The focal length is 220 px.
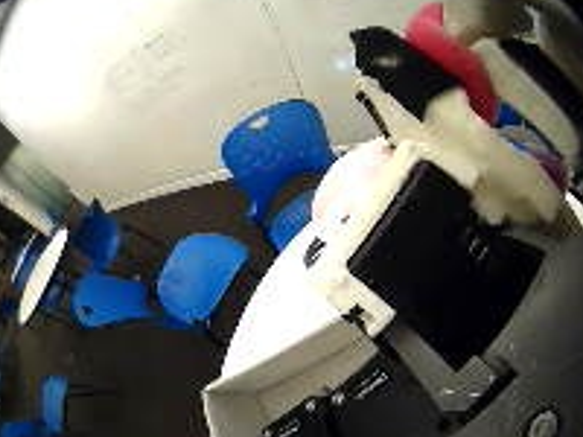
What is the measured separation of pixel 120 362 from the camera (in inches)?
45.98

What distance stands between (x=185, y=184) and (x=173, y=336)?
1683mm

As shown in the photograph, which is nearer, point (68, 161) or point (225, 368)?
point (225, 368)

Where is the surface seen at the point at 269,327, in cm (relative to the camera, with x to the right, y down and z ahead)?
(-3.6, 19.9, 36.7)

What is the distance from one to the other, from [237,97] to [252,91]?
12.4 centimetres

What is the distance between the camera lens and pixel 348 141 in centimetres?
173.7

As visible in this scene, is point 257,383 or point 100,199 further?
point 100,199

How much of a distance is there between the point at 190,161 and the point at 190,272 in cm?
151.0

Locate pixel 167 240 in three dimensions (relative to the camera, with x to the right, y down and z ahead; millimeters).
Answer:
(-1204, 188, 1918)

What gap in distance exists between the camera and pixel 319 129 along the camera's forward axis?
0.901 metres

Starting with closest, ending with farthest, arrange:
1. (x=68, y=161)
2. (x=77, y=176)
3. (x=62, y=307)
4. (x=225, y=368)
1. (x=225, y=368)
2. (x=62, y=307)
3. (x=68, y=161)
4. (x=77, y=176)

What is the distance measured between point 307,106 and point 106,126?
84.61 inches

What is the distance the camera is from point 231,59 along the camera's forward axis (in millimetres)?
1304

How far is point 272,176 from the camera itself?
91.2cm

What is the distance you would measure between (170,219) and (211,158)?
795mm

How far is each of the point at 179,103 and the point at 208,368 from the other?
6.538ft

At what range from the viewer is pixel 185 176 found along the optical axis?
7.343ft

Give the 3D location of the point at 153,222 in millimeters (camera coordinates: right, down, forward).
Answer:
(-1587, 8, 2223)

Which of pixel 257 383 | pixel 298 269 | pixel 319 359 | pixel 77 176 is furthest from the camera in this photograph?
pixel 77 176

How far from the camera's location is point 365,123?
158.8cm

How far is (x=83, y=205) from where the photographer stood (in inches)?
110.55

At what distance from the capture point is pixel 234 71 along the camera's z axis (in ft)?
4.494

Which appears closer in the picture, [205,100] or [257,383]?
[257,383]
